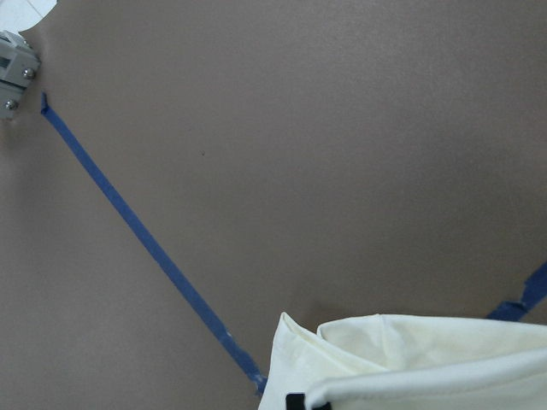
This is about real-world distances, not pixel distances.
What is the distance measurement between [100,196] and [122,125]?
2.24 inches

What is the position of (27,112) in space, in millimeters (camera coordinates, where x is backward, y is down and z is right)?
(-352, -82, -221)

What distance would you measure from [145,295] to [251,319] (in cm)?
8.6

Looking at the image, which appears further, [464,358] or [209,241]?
[209,241]

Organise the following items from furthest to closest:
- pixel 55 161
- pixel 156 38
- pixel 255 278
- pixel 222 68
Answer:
pixel 55 161
pixel 156 38
pixel 222 68
pixel 255 278

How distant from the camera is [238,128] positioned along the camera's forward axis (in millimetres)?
255

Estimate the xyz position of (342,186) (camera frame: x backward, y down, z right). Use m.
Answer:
(-0.222, -0.010, 0.038)

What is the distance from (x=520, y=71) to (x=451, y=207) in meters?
0.071

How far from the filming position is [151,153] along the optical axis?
287 mm

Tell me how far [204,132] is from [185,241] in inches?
2.94

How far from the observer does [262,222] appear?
0.795ft

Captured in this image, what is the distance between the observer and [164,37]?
28.9cm

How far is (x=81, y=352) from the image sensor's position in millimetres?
303

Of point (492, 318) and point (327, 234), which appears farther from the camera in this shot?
point (327, 234)

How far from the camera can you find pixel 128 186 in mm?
294

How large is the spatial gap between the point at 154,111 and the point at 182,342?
164mm

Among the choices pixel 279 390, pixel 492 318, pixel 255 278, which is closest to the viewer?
pixel 492 318

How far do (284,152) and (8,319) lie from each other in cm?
29.6

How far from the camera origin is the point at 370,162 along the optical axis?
21.6 cm

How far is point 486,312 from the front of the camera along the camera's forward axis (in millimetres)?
185

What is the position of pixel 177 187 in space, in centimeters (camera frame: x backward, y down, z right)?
(-27.3, -1.1, -6.7)

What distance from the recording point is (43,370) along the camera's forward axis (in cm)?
32.1

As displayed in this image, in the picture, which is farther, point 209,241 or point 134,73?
point 134,73
